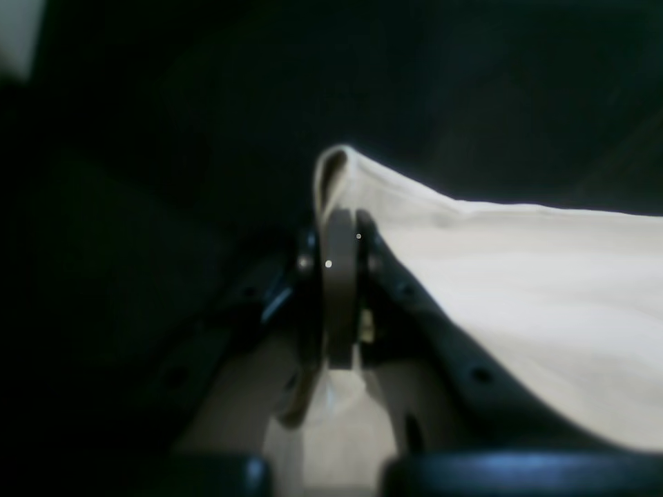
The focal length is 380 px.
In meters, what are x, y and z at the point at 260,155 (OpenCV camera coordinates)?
(-0.034, -0.044, 0.179)

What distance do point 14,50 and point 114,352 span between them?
5.91 inches

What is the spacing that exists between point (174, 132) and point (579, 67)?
0.221 m

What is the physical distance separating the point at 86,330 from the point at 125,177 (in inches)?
2.68

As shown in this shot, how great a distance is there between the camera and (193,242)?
16.7 cm

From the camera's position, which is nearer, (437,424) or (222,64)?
(437,424)

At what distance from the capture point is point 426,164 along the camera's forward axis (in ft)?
0.618

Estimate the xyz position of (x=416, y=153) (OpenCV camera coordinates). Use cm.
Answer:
(4.2, -4.8, 18.9)

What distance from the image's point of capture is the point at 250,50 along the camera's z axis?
0.188 meters

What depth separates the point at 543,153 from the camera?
0.197 metres

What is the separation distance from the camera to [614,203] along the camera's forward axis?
196 millimetres

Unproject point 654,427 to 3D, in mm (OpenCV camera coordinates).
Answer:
(151, 84, 171)

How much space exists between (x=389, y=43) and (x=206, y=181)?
0.120 m

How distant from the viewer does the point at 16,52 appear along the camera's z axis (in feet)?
0.575

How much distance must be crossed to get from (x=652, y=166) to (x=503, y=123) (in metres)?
0.088

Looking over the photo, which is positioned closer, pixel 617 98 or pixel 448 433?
pixel 448 433

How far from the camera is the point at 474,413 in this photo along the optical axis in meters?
0.055

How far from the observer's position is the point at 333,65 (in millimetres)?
192

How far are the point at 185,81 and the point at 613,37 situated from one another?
0.241 meters

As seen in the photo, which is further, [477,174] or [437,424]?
[477,174]

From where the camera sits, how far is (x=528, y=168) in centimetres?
19.4
